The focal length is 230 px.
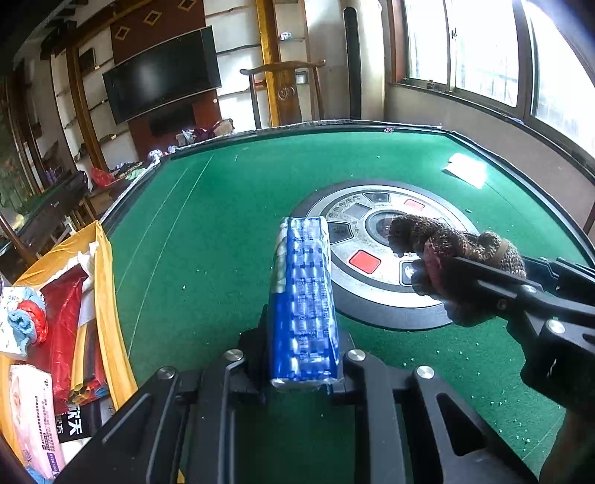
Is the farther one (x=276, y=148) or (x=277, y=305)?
(x=276, y=148)

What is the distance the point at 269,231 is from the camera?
0.246 metres

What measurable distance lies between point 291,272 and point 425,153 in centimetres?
47.0

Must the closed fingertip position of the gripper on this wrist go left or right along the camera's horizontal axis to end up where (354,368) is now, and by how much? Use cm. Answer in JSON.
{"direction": "right", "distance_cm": 2.2}

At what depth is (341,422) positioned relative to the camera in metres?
0.109

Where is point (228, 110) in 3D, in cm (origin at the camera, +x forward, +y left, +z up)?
(193.1, 66.8, 145.1)

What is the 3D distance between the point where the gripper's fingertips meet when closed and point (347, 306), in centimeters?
5.8

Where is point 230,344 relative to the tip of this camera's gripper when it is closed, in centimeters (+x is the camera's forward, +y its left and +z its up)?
(2.5, 4.7, -3.2)

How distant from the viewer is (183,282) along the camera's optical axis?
203 mm

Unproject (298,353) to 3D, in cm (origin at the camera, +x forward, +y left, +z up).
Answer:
(7.0, -0.1, -3.3)

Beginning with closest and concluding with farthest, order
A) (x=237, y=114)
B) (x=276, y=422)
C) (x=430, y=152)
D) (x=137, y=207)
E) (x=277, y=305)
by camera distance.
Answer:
(x=277, y=305)
(x=276, y=422)
(x=137, y=207)
(x=430, y=152)
(x=237, y=114)

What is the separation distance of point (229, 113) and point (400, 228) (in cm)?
242.4

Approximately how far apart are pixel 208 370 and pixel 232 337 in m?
0.095

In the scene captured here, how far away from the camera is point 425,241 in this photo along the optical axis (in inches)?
4.21

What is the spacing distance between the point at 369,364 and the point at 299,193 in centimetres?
25.7

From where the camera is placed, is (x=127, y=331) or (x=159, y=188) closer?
(x=127, y=331)

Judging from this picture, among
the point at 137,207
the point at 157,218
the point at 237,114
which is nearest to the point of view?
the point at 157,218

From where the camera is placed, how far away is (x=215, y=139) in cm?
53.8

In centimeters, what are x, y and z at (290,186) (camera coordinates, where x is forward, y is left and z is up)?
(31.6, 0.6, 9.4)

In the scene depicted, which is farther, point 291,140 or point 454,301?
point 291,140

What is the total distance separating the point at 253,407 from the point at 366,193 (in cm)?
27.1

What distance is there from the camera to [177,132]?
1949 mm

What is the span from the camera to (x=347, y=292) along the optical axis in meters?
0.180

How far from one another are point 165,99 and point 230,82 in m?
0.662

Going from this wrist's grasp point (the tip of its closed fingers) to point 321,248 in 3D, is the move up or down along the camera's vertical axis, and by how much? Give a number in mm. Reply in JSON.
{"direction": "up", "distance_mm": 37}

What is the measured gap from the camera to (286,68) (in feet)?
3.091

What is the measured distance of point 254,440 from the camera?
0.104 meters
